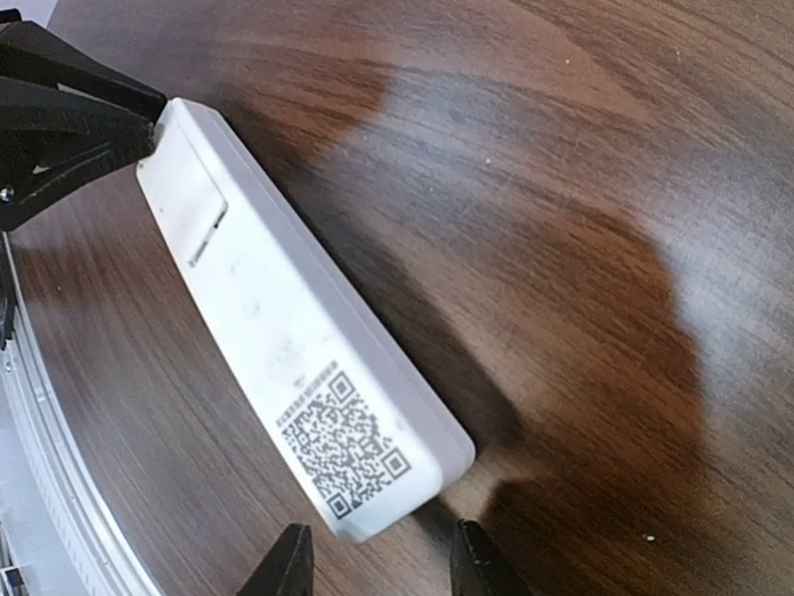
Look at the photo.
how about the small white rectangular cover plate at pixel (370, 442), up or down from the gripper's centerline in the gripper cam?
Up.
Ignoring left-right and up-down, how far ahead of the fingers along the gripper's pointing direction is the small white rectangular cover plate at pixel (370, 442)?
~0.9 centimeters.
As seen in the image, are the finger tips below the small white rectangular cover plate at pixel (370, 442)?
Yes.
